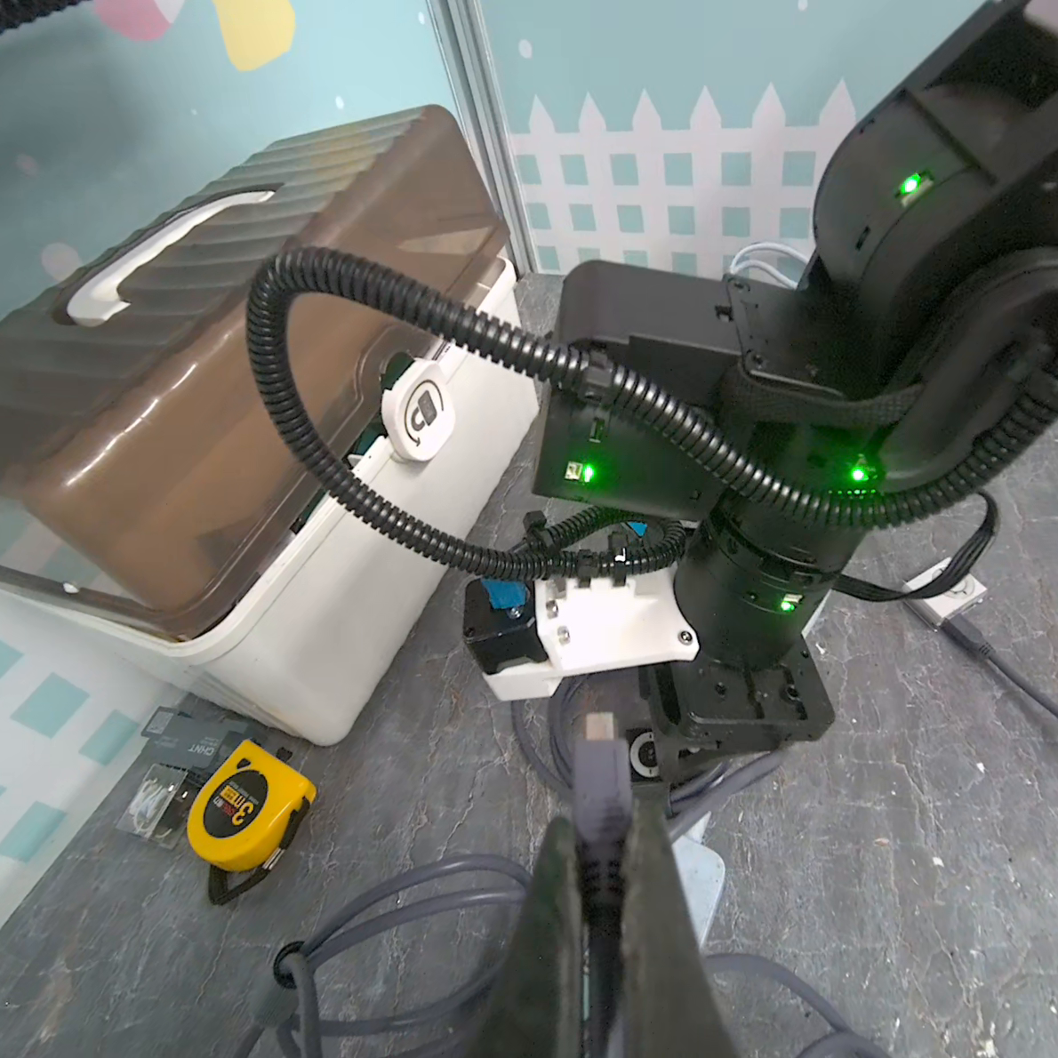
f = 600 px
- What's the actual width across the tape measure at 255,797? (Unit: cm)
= 5.8
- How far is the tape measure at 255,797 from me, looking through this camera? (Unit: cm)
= 33.2
